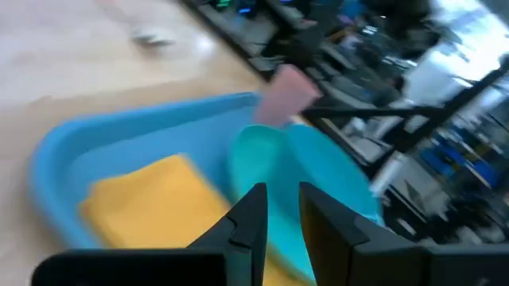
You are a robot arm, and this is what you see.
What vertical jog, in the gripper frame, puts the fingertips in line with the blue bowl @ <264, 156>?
Down 81 millimetres.

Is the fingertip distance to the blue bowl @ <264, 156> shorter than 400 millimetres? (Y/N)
Y.

